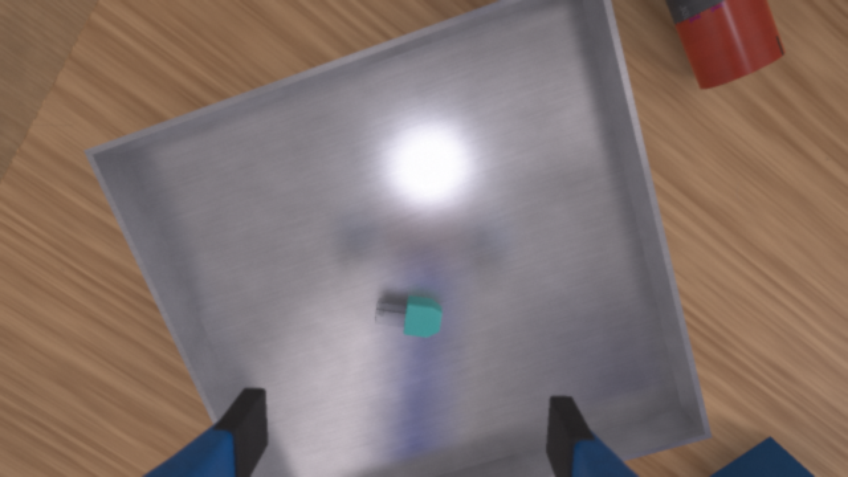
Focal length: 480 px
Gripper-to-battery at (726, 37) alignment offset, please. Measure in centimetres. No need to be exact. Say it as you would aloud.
right thirteen centimetres; up thirteen centimetres
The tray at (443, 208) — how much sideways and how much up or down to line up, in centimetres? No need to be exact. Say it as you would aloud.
right one centimetre; up six centimetres
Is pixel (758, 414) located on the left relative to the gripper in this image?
no
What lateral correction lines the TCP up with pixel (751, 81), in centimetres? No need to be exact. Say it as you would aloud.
right sixteen centimetres
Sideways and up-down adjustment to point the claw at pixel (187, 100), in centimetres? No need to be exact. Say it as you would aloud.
left eleven centimetres; up eleven centimetres
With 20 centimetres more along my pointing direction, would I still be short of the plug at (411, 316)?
no
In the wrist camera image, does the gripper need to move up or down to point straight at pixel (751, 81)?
up
